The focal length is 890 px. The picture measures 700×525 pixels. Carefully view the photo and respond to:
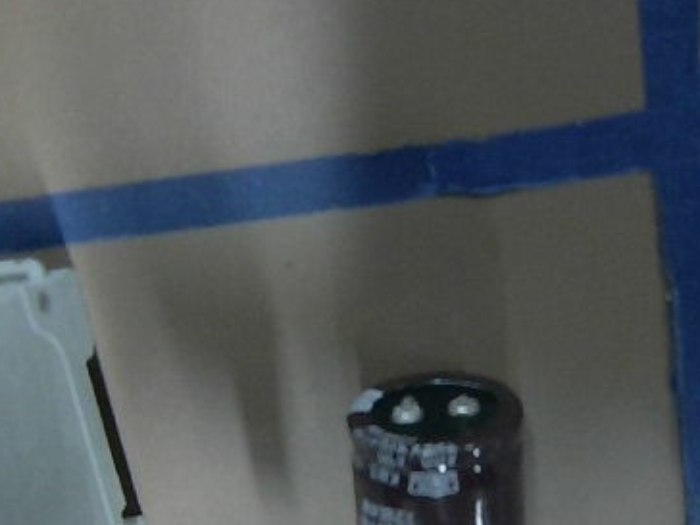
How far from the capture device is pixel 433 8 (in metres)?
0.15

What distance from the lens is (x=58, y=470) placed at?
0.516ft

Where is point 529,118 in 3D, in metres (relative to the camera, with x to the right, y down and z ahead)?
(0.031, -0.025, 0.151)

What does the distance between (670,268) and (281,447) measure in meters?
0.08

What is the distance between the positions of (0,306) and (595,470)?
4.30 inches

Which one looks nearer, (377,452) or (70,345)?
(377,452)

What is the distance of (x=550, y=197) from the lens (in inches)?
6.07

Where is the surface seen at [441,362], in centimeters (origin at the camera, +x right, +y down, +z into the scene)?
(1.7, 1.9, 16.6)

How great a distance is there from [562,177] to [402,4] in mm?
40

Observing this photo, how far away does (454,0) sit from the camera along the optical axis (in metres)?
0.15

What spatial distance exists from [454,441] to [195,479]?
6.4 centimetres

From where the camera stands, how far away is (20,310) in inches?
6.01

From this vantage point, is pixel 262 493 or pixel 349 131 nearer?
pixel 349 131

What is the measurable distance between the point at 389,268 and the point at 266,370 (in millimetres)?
32

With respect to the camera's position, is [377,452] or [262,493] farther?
[262,493]

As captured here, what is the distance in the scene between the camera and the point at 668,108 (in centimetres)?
14.7

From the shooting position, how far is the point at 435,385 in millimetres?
163

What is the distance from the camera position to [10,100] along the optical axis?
164 mm

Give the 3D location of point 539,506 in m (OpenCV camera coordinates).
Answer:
(0.037, 0.048, 0.172)

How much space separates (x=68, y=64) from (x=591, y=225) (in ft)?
0.32

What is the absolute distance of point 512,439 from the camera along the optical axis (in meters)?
0.15
